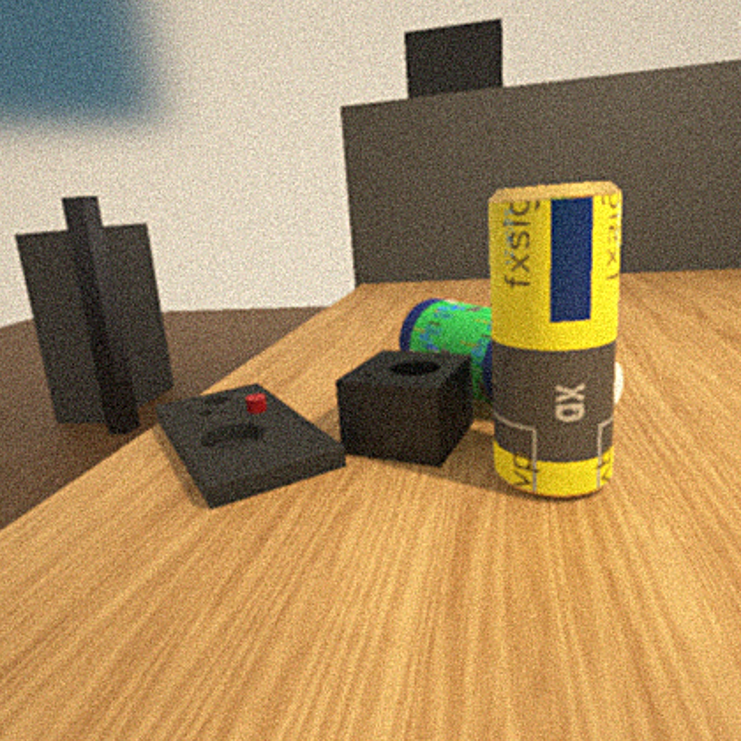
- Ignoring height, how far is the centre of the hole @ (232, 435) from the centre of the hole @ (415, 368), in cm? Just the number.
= 10.4
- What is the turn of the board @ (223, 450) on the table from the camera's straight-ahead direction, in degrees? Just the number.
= 28
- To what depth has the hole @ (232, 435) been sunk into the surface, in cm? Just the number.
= 0.9
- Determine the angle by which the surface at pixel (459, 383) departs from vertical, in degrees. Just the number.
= 0
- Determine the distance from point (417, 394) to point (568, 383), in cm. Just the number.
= 7.7
